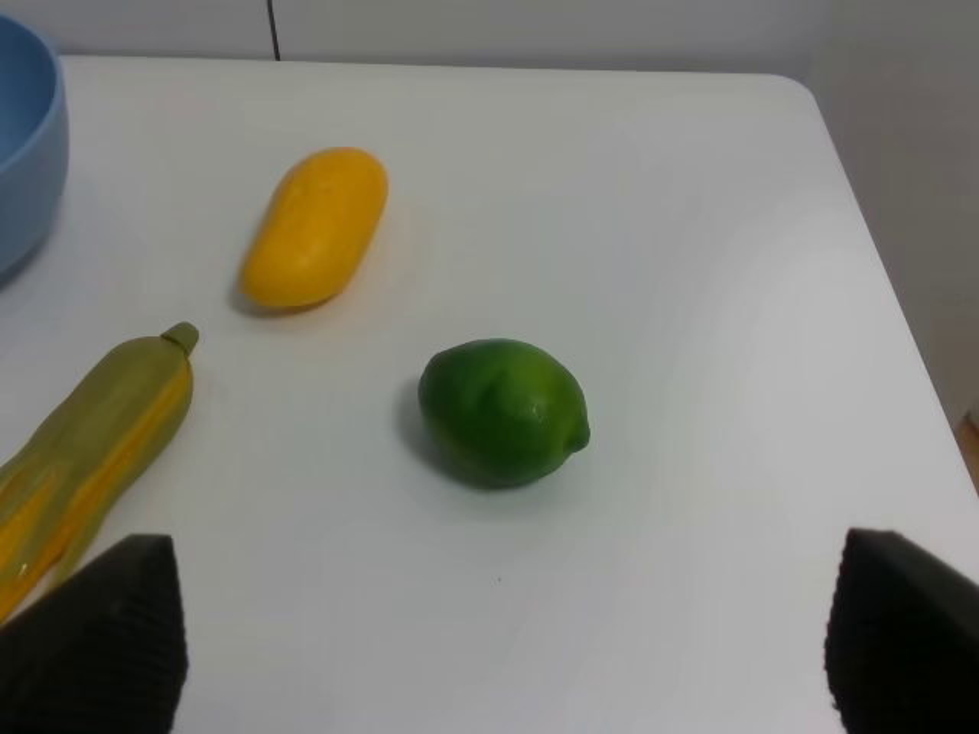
Wider than 6 inches? I mean the lime. Format: JSON
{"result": false}
How far back from the lens is the bowl? Report lengths in inches. A rough figure will do. Format: JSON
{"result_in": 21}
What's the depth of the lime in this frame? Report lengths in inches. A rough figure will do. Format: JSON
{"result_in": 16}
